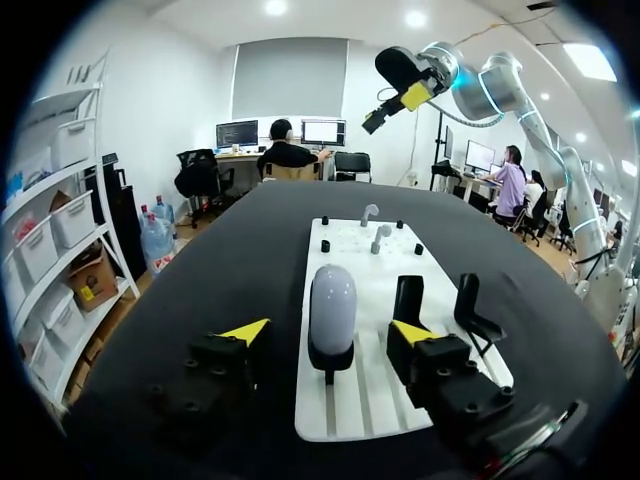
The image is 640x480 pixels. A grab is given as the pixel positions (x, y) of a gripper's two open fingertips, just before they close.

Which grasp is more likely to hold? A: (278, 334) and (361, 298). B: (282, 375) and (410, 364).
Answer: A

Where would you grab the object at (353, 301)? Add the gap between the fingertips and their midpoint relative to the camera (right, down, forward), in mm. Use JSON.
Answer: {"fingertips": [[292, 327], [370, 327]], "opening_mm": 45, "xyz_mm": [1, 48, 112]}

